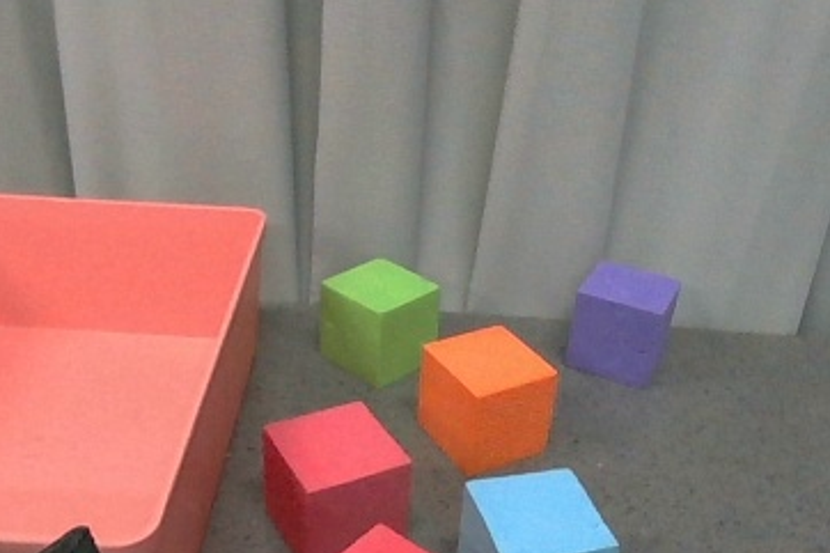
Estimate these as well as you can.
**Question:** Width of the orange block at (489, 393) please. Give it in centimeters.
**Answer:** 8.9 centimeters

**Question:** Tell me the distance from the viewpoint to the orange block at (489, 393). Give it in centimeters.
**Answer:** 53.0 centimeters

